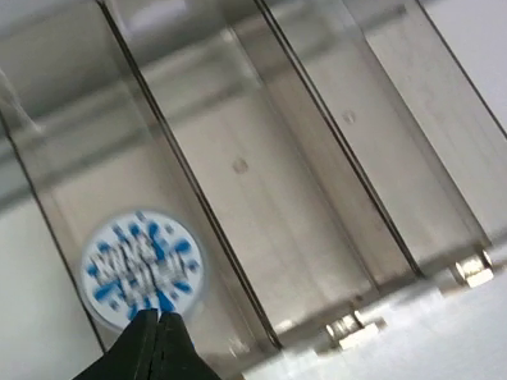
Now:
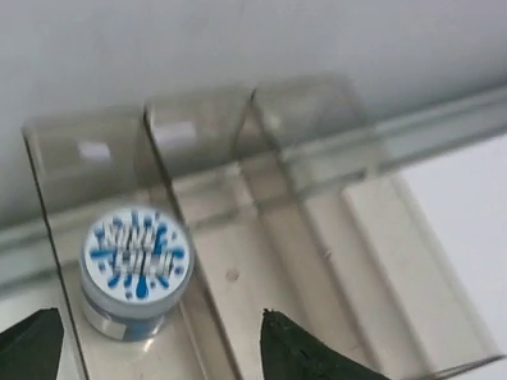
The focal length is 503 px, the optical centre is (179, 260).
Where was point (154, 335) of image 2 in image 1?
hidden
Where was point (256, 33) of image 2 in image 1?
out of view
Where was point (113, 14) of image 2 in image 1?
out of view
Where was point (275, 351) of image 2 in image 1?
on the gripper
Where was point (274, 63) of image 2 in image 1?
out of view
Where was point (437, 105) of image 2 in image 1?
out of view
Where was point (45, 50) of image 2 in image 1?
out of view
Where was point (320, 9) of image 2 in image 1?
out of view
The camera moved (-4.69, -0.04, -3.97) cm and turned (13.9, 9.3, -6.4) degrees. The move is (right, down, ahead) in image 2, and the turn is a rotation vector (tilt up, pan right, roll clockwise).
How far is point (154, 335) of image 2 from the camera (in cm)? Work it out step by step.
Same point in image 1: hidden, so can't triangulate
Depth: about 34.6 cm
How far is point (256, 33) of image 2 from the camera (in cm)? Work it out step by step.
Same point in image 1: out of view, so can't triangulate
Depth: about 32.3 cm
